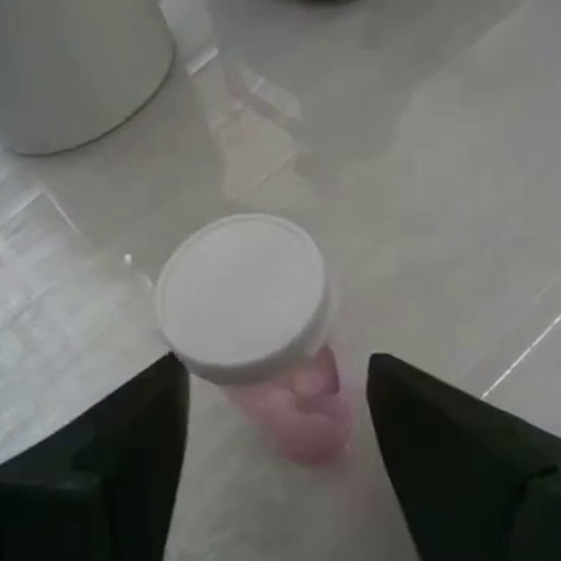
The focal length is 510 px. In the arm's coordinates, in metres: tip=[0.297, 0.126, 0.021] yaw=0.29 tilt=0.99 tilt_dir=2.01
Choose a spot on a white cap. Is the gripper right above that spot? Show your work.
White cap: at (246, 312)
Where the gripper would land: (281, 373)
Gap right in the picture ~ 0.001 m
Gap up in the picture ~ -0.007 m, after correcting for the viewing angle (in raw pixels, the point is above the landing spot)
Picture right, in the arm's axes = (cos(yaw), sin(yaw)) = (cos(0.29), sin(0.29)) = (0.958, 0.286)
Picture up, in the arm's axes = (-sin(yaw), cos(yaw)) = (-0.286, 0.958)
Move = gap right * picture right + gap up * picture up = 0.001 * (0.958, 0.286) + (-0.007) * (-0.286, 0.958) = (0.003, -0.006) m
New position = tip + move = (0.297, 0.126) + (0.003, -0.006) = (0.300, 0.120) m
Length of the move = sqrt(0.003**2 + (-0.006)**2) = 0.007 m
Lined up (within 0.02 m)? 0.007 < 0.02, so yes
